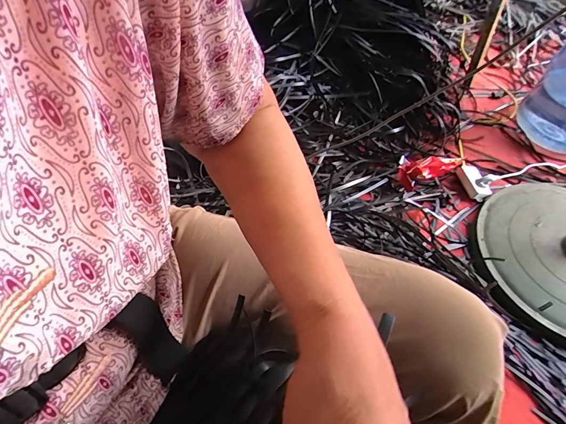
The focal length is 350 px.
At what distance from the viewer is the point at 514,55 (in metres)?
1.459

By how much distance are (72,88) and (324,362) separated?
167 millimetres

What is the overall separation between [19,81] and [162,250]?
0.118m

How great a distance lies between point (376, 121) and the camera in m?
1.061

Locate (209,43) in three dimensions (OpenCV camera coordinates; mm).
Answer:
(-46, -106, 221)

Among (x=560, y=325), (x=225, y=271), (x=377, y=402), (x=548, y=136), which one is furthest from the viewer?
(x=548, y=136)

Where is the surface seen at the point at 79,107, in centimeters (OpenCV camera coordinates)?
(-8.5, -4.4, 14.8)

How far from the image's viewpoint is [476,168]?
1.021 metres

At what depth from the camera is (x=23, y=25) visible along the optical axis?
0.132 meters

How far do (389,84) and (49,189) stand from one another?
3.995 ft

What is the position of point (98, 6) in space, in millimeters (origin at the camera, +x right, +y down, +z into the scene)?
(-78, -87, 149)

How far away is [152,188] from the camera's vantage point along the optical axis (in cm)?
19.9

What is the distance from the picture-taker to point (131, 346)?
244 millimetres

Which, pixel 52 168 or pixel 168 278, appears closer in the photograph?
pixel 52 168

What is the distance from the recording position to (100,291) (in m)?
0.179

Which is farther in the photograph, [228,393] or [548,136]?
[548,136]

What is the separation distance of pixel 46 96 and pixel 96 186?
4.2cm

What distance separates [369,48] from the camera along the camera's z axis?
1.154m

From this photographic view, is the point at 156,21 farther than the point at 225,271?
No

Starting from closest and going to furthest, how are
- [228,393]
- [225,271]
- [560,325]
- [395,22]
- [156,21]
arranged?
[156,21] < [228,393] < [225,271] < [560,325] < [395,22]

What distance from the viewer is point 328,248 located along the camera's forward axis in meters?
0.236

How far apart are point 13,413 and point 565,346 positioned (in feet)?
3.146

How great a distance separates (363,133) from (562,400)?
767mm
